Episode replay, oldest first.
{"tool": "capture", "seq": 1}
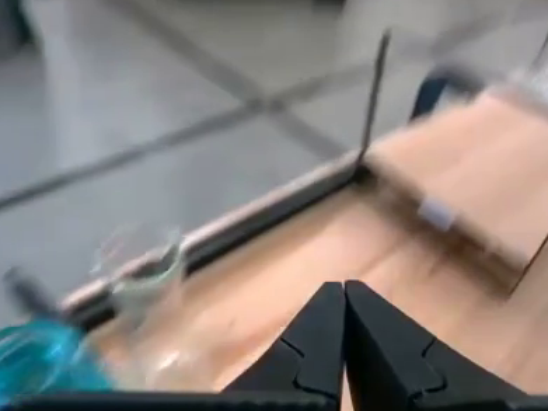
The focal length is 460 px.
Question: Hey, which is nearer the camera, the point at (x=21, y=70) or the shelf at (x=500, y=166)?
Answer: the shelf at (x=500, y=166)

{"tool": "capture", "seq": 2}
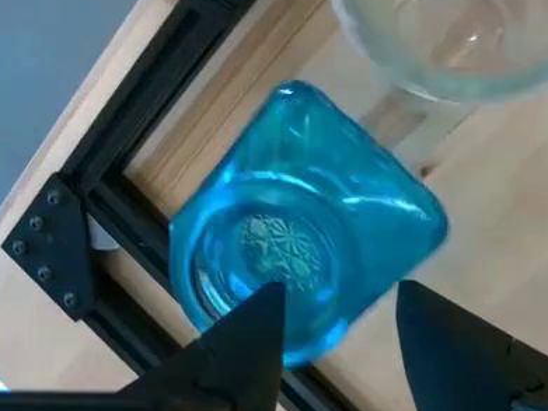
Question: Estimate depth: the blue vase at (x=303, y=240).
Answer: 0.12 metres

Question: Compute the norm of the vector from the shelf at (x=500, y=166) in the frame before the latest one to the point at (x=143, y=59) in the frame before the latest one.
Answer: 2.45 metres

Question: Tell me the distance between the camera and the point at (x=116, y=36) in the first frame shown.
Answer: 2.81 metres

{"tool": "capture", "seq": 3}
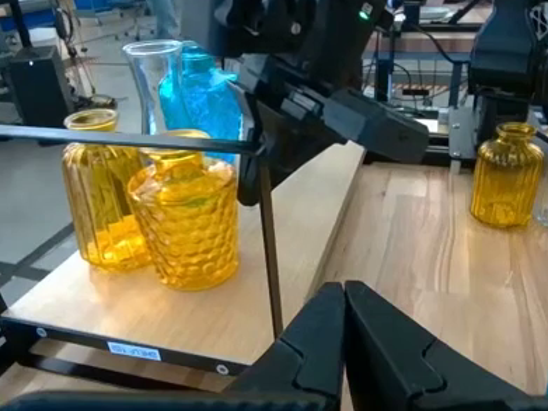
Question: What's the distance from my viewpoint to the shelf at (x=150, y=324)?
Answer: 0.30 metres

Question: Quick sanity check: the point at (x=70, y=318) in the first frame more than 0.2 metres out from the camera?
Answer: yes

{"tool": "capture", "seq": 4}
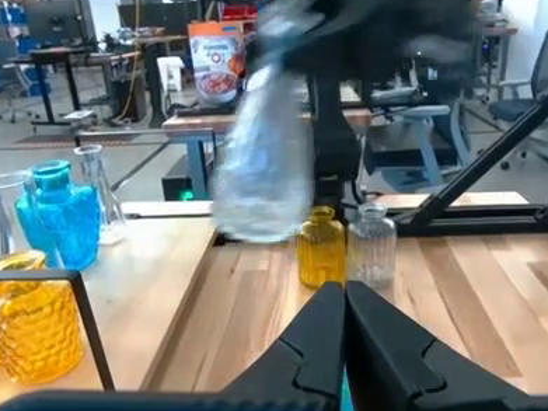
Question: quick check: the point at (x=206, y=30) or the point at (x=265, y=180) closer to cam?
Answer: the point at (x=265, y=180)

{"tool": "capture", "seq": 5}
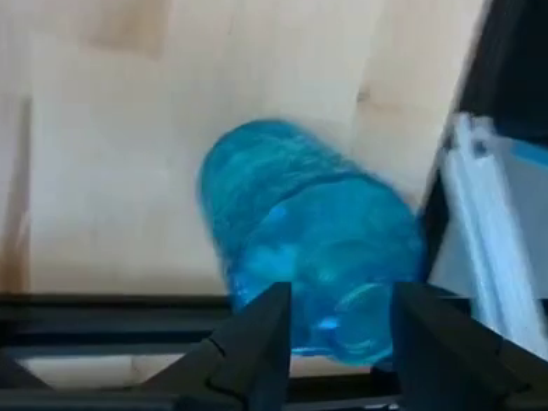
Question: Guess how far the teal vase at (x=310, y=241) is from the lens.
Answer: 0.13 metres

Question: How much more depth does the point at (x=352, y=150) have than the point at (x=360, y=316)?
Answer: 0.11 metres

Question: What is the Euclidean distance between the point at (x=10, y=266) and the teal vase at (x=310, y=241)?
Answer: 0.14 metres

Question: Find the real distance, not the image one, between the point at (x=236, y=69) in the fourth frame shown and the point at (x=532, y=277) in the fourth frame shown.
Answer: 1.44 metres

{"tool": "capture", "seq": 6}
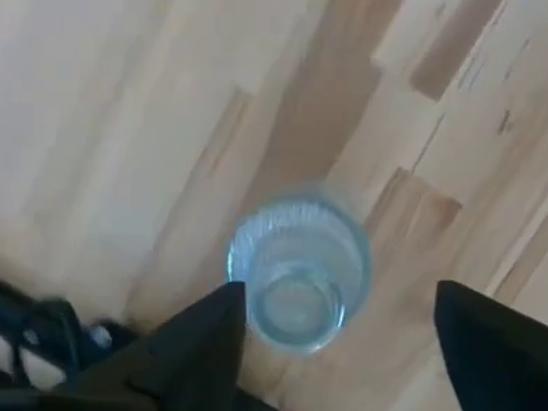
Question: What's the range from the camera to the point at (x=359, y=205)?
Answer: 0.26 metres

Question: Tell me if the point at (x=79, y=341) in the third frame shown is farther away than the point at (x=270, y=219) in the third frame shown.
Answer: yes

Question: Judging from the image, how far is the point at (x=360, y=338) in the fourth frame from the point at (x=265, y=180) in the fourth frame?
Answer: 0.21 metres

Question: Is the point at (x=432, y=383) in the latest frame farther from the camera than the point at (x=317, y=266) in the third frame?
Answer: no

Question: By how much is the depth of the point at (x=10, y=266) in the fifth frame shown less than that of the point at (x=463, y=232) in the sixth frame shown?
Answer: 0.06 metres

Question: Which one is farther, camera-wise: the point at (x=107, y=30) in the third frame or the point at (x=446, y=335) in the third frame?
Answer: the point at (x=107, y=30) in the third frame

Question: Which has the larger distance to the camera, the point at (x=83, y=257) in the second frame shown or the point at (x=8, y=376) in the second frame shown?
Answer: the point at (x=8, y=376) in the second frame shown

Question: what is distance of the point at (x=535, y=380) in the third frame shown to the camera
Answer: 0.29 metres

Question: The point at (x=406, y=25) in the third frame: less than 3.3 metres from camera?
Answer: yes

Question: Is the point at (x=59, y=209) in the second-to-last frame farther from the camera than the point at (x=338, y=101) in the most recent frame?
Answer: no

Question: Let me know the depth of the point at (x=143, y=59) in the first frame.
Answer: 2.60 metres

